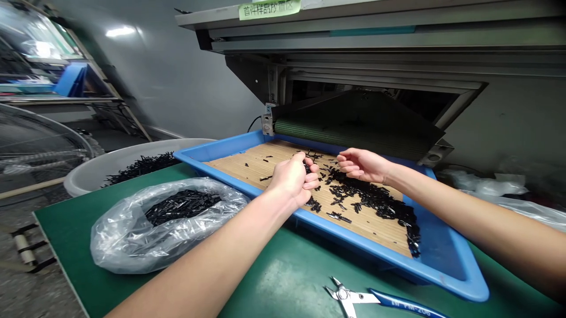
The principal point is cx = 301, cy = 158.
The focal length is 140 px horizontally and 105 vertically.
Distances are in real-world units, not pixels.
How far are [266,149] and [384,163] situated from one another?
377mm

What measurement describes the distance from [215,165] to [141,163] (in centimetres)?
64.7

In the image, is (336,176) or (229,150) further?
(229,150)

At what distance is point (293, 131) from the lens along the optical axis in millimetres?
440

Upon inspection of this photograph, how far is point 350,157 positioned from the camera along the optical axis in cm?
33.9

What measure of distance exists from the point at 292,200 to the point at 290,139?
45.5cm

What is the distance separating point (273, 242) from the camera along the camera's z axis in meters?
0.235

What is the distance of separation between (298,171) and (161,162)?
867mm

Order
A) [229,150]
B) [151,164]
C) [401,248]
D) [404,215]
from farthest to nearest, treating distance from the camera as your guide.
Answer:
[151,164]
[229,150]
[404,215]
[401,248]

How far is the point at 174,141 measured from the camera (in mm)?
920

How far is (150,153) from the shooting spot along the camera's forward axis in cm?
73.8

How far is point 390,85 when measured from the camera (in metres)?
0.463

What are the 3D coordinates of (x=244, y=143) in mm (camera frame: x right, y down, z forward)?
(-198, -69, 495)

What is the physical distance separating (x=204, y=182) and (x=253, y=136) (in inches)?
11.80

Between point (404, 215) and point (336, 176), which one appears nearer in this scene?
point (404, 215)

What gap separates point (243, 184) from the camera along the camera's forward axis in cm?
25.1

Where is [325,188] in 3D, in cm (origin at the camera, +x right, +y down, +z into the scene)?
(5.8, 9.6, 34.2)

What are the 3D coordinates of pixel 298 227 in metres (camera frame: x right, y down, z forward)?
(-0.005, 0.158, 0.244)

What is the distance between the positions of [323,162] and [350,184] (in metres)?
0.134

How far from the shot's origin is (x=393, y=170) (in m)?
0.265

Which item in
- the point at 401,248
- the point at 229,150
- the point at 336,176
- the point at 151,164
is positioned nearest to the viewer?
the point at 401,248

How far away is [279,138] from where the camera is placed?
1.990 feet
